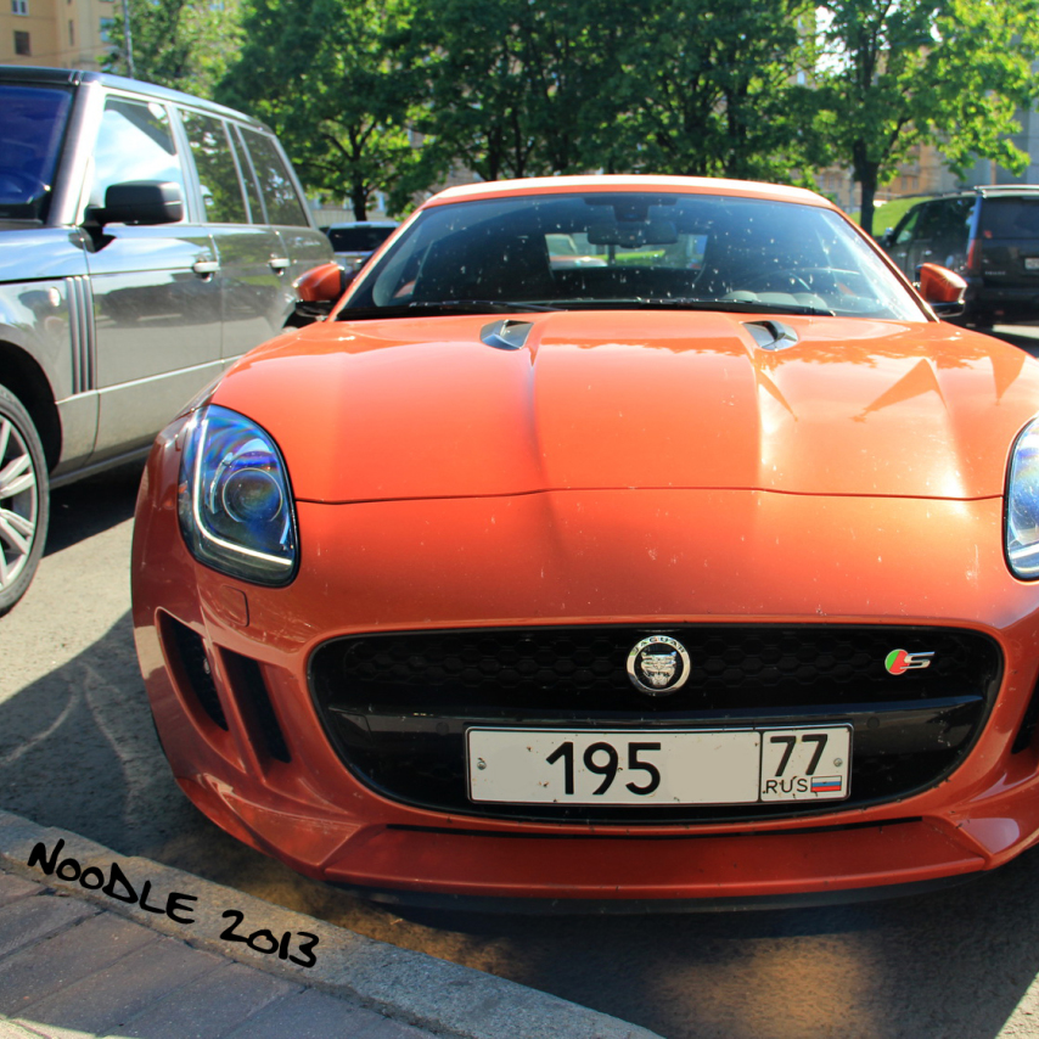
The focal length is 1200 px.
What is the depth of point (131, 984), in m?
1.812
